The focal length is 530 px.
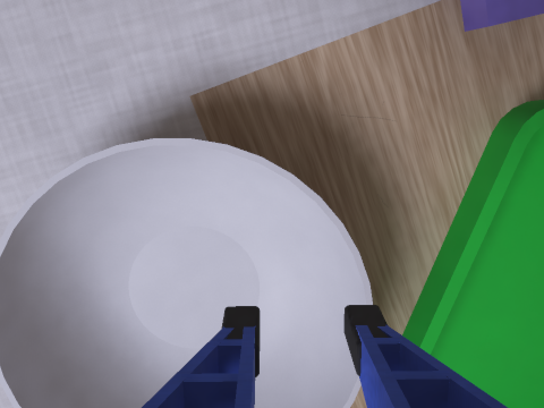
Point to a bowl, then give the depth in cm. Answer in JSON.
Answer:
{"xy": [168, 277], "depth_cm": 29.3}

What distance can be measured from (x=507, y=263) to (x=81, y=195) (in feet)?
0.75

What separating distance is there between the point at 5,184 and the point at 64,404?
0.12 m

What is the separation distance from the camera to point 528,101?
27.8 centimetres

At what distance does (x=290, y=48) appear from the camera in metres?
0.27

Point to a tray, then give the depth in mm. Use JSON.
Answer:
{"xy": [541, 264], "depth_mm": 297}

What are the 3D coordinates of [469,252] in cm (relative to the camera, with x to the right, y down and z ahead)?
(10.0, 2.4, 27.0)

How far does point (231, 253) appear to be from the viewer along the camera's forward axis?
0.954 ft

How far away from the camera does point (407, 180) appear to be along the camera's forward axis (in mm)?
287

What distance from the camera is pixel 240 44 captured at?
269 millimetres

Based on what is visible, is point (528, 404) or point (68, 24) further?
point (528, 404)

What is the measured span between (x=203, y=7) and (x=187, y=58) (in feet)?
0.09

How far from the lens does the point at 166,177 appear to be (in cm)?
26.5

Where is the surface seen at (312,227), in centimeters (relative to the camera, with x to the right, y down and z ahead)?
(2.0, 1.1, 26.3)

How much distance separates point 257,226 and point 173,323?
0.245 ft

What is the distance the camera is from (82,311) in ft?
0.94

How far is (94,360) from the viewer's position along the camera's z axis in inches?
11.42
